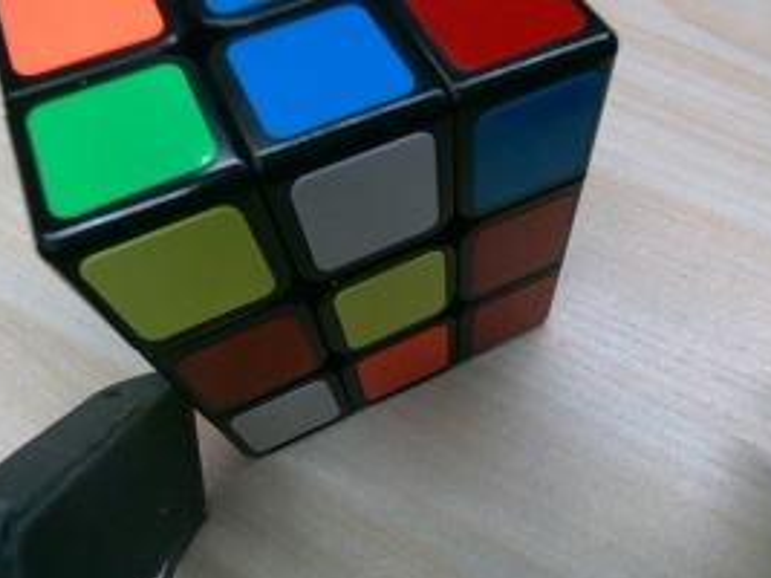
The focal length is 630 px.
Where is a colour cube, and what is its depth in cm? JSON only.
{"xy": [307, 160], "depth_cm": 5.1}
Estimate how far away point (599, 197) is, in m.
0.126
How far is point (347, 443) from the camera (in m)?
0.103
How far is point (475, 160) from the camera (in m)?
0.060
